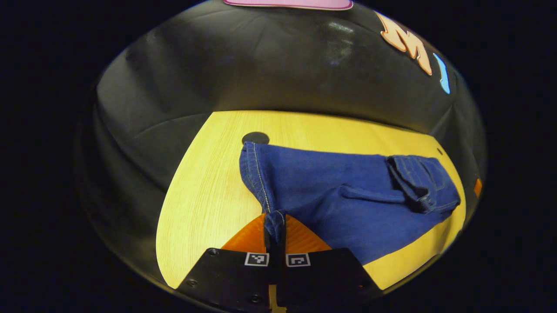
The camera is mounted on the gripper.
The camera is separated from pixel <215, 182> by 205 mm.
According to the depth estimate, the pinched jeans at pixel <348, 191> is 177 mm from the camera.
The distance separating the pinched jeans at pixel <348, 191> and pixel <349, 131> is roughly 222 mm.
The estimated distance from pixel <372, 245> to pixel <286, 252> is 142 mm.
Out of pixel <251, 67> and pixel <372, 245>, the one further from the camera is pixel <251, 67>.
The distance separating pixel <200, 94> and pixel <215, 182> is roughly 255 mm.
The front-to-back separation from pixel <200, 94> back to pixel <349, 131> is 52 mm.
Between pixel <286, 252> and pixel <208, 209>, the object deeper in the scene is pixel <208, 209>.
